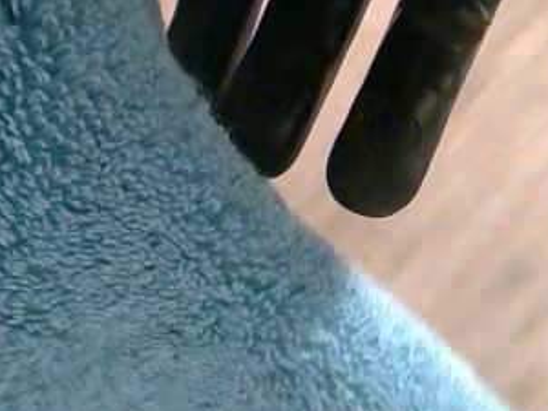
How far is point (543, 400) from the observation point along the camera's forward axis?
546mm

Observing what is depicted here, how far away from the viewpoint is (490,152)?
60.3 cm

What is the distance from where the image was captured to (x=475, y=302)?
0.573 metres

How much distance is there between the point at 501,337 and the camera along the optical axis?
563 millimetres

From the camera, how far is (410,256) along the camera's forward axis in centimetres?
59.0

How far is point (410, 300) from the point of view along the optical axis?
581 millimetres

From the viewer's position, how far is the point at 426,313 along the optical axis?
577mm

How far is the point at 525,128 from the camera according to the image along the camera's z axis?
604mm

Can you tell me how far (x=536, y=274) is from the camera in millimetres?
571
